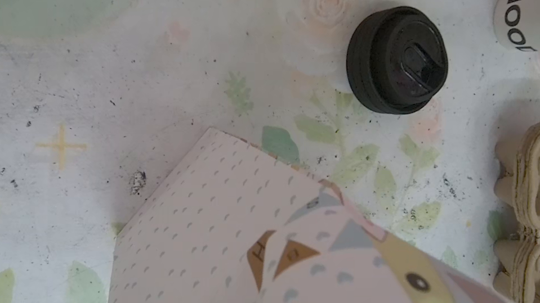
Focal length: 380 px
- Give three numbers, x, y, z, in centimetres: the position of the black lid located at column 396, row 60 relative to the camera, with axes x right, y down, z forward.
= (10.8, -7.6, 32.5)
